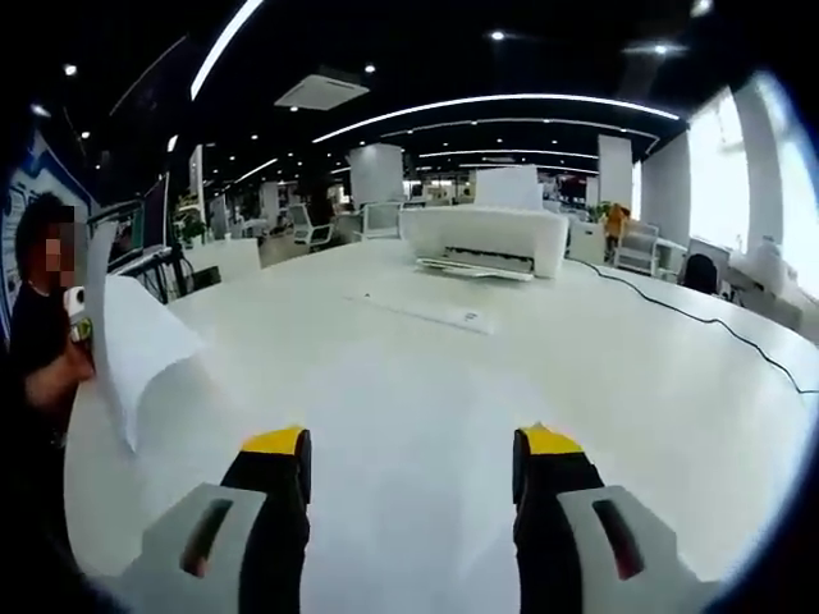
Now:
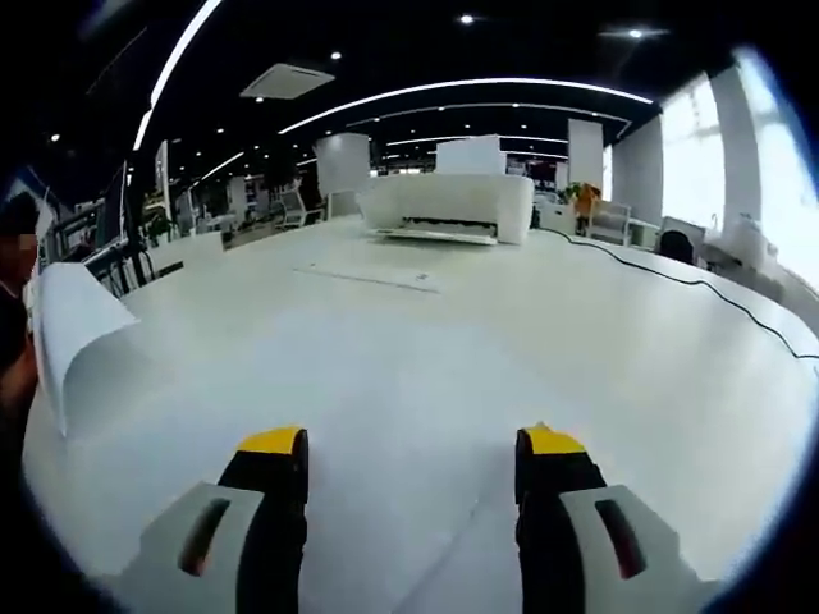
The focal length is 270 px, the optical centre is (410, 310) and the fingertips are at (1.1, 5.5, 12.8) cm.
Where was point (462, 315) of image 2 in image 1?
[505, 357]
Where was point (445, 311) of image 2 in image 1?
[491, 352]
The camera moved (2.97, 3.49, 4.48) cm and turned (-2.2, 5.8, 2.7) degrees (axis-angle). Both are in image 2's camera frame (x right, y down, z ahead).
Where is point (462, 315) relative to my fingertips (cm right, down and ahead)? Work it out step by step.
Same point in image 1: (505, 357)
Lens distortion: too large to triangulate
Depth by eye ~ 25.4 cm
Right of the camera = (x - centre x) * depth / focal length = (462 - 410) * 25.4 / 270 = 4.9 cm
Down from the camera = (y - centre y) * depth / focal length = (315 - 310) * 25.4 / 270 = 0.5 cm
Offset = (right, down, depth) - fingertips = (4.9, 0.5, 25.4) - (1.1, 5.5, 12.8) = (3.8, -5.0, 12.6) cm
Between the fingers? no
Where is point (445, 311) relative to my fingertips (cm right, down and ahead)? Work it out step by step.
Same point in image 1: (491, 352)
Lens distortion: too large to triangulate
Depth by eye ~ 26.5 cm
Right of the camera = (x - centre x) * depth / focal length = (445 - 410) * 26.5 / 270 = 3.4 cm
Down from the camera = (y - centre y) * depth / focal length = (311 - 310) * 26.5 / 270 = 0.1 cm
Offset = (right, down, depth) - fingertips = (3.4, 0.1, 26.5) - (1.1, 5.5, 12.8) = (2.3, -5.4, 13.7) cm
Between the fingers? no
